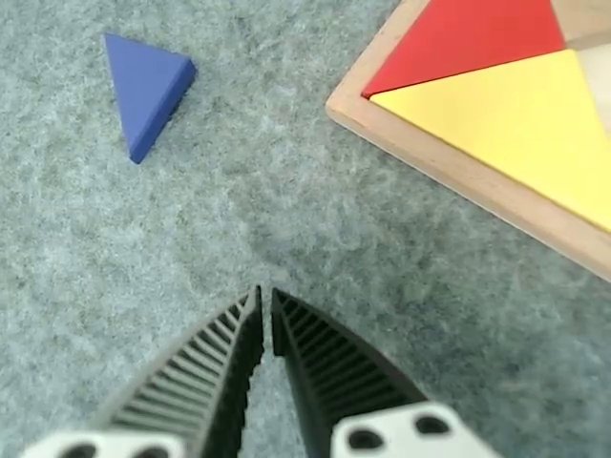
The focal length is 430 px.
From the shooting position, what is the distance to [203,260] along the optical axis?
0.171m

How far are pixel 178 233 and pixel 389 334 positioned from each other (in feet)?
0.300

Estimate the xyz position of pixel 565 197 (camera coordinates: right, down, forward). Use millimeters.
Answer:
(83, -10, 136)

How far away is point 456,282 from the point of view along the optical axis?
147mm

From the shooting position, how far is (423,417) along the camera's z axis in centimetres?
7.3

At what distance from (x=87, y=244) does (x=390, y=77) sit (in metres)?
0.139

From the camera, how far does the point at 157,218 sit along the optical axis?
178 mm

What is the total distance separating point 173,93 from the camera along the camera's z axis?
186 mm

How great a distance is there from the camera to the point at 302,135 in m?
0.170

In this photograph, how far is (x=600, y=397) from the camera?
0.136 m

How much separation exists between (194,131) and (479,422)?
15.1 cm

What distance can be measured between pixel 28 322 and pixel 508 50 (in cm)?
21.4

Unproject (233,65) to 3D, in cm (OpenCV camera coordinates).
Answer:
(-2.7, -6.9, 18.2)

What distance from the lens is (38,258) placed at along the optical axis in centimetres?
18.7
